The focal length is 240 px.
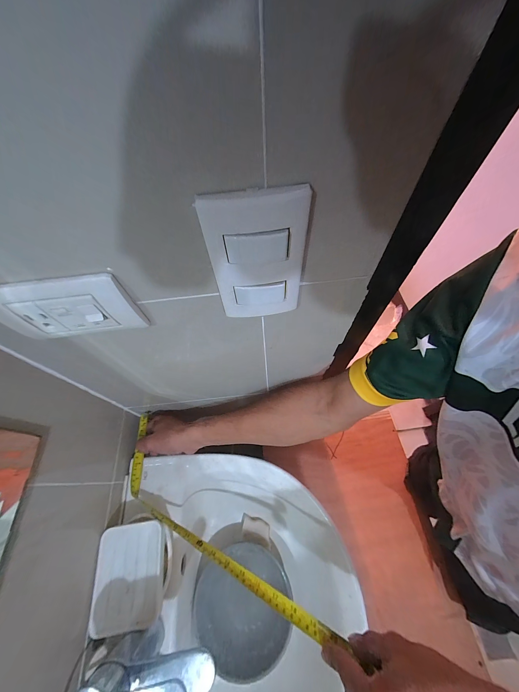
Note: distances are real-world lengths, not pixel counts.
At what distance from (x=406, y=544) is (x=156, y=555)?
0.618 meters

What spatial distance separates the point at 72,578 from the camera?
0.341 m

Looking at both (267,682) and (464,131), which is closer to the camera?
(464,131)

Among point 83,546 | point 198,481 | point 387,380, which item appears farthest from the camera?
point 198,481

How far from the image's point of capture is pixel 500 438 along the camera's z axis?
249 mm

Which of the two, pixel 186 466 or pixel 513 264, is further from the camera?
pixel 186 466

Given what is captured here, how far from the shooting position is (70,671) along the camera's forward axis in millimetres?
304

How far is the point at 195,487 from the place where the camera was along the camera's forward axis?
0.489m

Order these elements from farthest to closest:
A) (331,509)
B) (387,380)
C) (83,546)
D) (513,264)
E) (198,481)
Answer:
(331,509)
(198,481)
(83,546)
(387,380)
(513,264)

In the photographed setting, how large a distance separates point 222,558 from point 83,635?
0.201 metres

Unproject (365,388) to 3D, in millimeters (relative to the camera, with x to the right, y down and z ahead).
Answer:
(129, 52, 297)

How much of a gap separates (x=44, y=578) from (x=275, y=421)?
1.212 feet

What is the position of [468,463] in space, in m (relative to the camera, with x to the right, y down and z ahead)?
(0.267, 0.151, 0.311)

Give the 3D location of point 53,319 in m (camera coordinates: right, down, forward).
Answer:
(-0.180, -0.023, 0.212)

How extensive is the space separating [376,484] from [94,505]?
0.677 metres

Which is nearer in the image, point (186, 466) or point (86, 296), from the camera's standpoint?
point (86, 296)

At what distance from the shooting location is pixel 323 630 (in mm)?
285

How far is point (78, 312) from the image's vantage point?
0.683ft

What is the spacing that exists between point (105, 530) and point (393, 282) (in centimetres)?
52.6

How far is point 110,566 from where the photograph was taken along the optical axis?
1.179 ft

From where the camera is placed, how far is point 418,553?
2.001ft

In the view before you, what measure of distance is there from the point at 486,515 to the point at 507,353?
238mm

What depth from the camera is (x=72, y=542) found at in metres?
0.363
